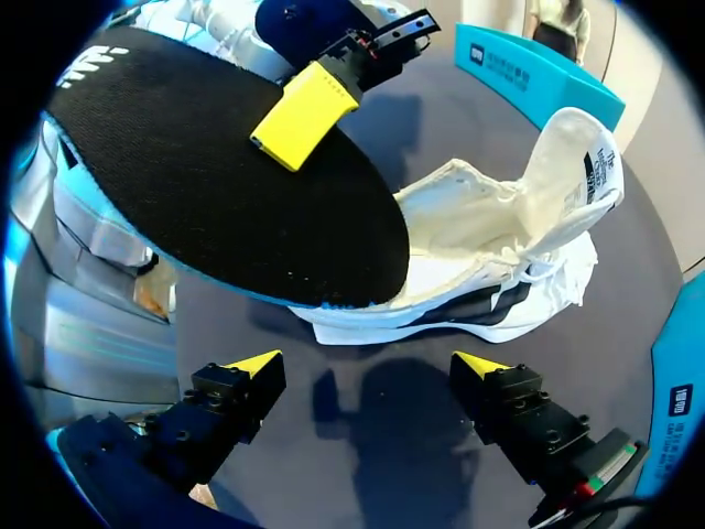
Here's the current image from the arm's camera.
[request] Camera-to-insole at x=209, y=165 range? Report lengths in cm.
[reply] 5.2
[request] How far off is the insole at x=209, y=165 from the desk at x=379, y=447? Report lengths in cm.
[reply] 22.0
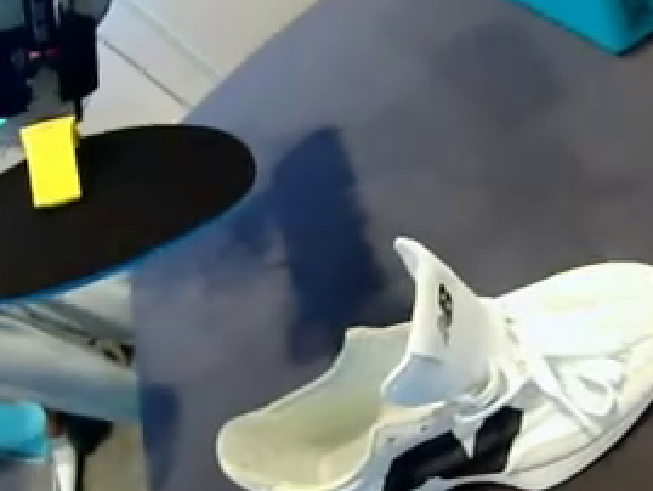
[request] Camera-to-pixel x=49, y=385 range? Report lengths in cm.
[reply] 113.0
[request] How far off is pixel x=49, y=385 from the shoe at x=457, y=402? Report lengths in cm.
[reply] 121.1
